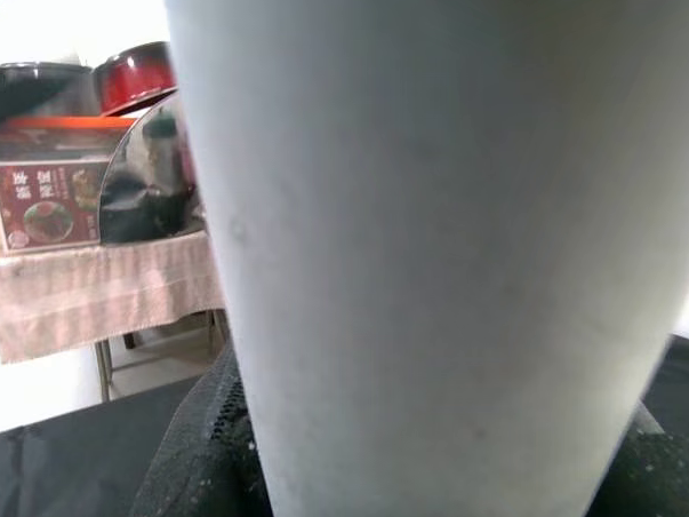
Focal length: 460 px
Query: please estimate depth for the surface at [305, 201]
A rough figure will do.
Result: 5 centimeters
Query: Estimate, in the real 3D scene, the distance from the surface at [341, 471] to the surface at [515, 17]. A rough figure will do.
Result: 6 centimeters
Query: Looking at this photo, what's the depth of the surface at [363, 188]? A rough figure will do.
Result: 5 centimeters
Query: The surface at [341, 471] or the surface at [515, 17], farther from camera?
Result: the surface at [341, 471]
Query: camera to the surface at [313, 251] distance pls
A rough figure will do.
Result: 5 centimeters
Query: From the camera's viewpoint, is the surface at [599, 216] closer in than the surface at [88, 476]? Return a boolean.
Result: true
